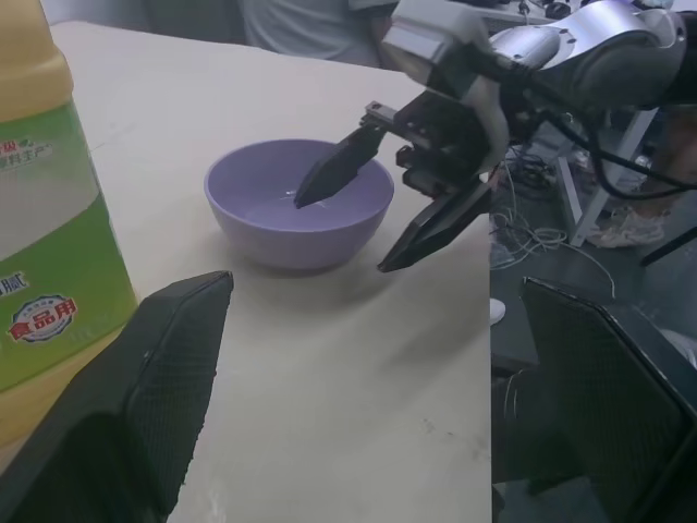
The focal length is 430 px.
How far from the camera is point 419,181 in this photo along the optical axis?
0.878 ft

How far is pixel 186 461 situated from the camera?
0.076 m

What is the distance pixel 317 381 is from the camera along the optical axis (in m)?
0.231

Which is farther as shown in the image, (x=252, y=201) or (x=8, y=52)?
(x=252, y=201)

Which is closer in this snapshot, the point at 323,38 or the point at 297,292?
the point at 297,292

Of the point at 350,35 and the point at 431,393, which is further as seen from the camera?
the point at 350,35

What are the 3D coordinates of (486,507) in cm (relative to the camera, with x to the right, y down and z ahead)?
(6.1, 10.9, 18.8)

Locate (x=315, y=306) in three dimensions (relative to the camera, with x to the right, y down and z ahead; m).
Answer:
(-0.021, 0.028, 0.271)

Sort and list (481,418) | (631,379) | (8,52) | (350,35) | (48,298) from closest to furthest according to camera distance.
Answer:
(631,379) < (8,52) < (48,298) < (481,418) < (350,35)

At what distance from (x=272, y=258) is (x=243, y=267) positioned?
0.030m

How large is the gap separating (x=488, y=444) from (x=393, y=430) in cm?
4.7

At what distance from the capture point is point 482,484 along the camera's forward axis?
19.6cm

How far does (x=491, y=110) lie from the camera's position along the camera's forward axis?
0.232 m

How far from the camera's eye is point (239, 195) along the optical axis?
31.8cm

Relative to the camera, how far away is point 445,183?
0.831ft

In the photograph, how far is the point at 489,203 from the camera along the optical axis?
0.856 feet

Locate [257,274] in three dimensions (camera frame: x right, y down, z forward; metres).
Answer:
(-0.061, 0.007, 0.289)

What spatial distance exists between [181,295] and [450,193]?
0.202m

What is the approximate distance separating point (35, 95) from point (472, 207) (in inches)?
8.25

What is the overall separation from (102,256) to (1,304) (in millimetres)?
38

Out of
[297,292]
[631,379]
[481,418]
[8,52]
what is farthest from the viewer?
[297,292]

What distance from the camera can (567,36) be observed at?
0.262 meters
